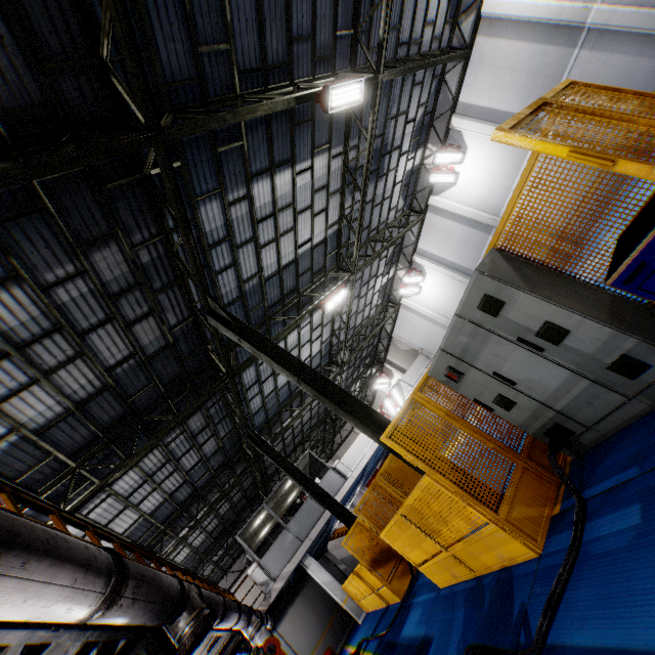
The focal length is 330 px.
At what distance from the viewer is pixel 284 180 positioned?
10500 mm

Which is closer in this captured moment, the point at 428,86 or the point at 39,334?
the point at 39,334

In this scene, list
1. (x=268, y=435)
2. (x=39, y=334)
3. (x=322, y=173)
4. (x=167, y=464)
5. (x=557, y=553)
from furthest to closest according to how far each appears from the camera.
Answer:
(x=268, y=435), (x=167, y=464), (x=322, y=173), (x=39, y=334), (x=557, y=553)

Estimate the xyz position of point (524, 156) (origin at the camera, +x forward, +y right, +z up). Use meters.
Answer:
(15.20, 9.14, 7.95)

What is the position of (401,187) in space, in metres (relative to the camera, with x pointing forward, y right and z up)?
(17.80, 4.03, 7.59)

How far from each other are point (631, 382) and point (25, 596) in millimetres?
5287

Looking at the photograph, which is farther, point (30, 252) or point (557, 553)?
point (30, 252)

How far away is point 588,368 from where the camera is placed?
357 cm

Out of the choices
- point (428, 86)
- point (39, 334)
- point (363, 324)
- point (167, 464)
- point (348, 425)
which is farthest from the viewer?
point (348, 425)

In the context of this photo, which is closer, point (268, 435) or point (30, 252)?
point (30, 252)

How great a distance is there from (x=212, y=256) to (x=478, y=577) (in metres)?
9.50

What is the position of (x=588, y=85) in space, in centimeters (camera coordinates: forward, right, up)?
(282, 225, 209)

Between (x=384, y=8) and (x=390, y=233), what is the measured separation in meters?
10.1

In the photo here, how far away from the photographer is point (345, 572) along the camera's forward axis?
85.7 feet

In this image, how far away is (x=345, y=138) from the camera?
11.9 metres

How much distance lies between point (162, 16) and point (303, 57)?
406 centimetres

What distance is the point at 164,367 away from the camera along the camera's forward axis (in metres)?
10.2

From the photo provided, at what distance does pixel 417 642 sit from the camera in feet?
20.7

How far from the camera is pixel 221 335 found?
984 centimetres

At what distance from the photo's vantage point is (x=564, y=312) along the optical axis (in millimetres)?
3393

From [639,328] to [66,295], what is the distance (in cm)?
941

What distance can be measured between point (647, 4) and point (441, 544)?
1758cm

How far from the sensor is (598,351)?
3406 millimetres
